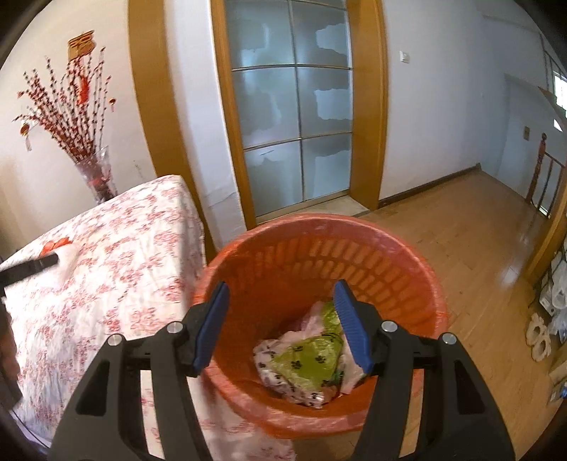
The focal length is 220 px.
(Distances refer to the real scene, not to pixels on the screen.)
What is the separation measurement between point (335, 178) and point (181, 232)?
5.092 ft

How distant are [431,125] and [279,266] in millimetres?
1959

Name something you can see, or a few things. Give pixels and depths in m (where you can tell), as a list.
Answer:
- basket [319,248]: 0.345 m
- green wrapper [312,358]
- frosted glass door [294,106]

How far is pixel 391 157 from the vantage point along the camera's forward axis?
1.420 meters

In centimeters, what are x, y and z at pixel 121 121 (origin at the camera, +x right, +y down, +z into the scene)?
(-66.9, -46.0, 63.6)

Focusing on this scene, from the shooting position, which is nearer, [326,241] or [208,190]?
[326,241]

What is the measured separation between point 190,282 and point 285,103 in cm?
128.8

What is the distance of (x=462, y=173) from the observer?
2.136m

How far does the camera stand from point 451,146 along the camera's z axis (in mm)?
1704

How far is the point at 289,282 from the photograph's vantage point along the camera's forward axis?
36.9cm

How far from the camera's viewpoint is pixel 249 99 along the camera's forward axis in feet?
3.611

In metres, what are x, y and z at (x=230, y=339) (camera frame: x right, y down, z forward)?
(-0.066, 0.137, 0.249)

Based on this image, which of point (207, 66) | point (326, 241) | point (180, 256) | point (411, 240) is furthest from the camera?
point (411, 240)

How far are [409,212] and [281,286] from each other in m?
1.630

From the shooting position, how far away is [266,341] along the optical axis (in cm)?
34.4

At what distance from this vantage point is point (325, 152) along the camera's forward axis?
59.68 inches

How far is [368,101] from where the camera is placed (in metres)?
1.201

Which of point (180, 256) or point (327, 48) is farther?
point (327, 48)
